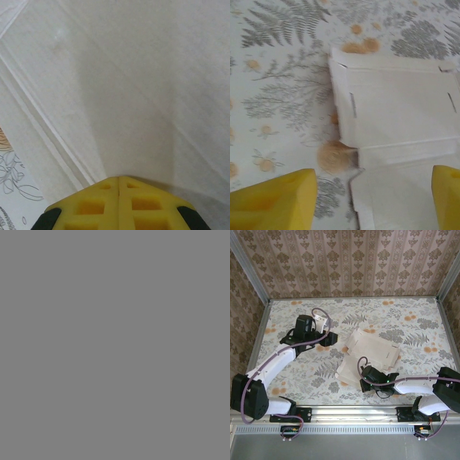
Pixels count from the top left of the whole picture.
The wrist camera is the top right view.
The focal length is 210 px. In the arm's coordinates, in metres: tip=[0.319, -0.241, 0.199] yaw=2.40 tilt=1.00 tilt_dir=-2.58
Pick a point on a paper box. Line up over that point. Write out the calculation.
Paper box: at (405, 104)
Going straight down, the gripper lands at: (312, 200)
Offset right in the image ≈ 0.133 m
Offset up in the image ≈ 0.146 m
Image right, in the arm's axes = (cos(yaw), sin(yaw)) = (cos(2.40), sin(2.40)) = (-0.737, 0.675)
Image up, in the arm's axes = (-sin(yaw), cos(yaw)) = (-0.675, -0.737)
Move = offset right * image right + offset up * image up = 0.133 * (-0.737, 0.675) + 0.146 * (-0.675, -0.737) = (-0.197, -0.018) m
Goal = tip + move = (0.319, -0.241) + (-0.197, -0.018) = (0.122, -0.259) m
Distance to move = sqrt((-0.197)^2 + (-0.018)^2) = 0.198 m
Lined up to begin with (within 0.02 m)? 0.198 >= 0.02, so no
